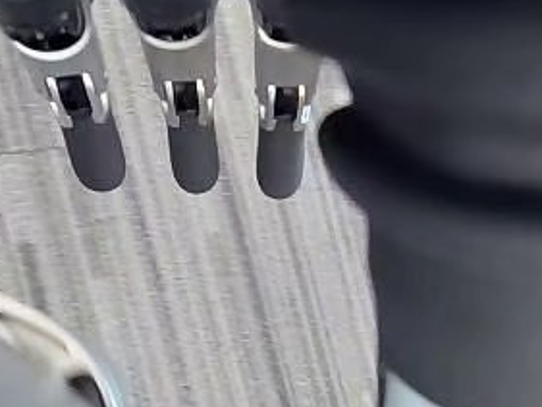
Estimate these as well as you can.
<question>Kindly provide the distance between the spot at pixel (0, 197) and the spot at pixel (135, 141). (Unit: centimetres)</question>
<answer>14.5 centimetres</answer>
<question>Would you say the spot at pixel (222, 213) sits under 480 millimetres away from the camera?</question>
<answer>No</answer>
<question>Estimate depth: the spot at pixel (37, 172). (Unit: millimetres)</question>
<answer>563 millimetres</answer>
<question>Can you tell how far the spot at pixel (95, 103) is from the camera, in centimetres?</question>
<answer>16.4 centimetres</answer>
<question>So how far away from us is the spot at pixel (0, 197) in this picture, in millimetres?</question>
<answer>541 millimetres</answer>
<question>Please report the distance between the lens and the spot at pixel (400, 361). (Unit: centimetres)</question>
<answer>6.0 centimetres</answer>
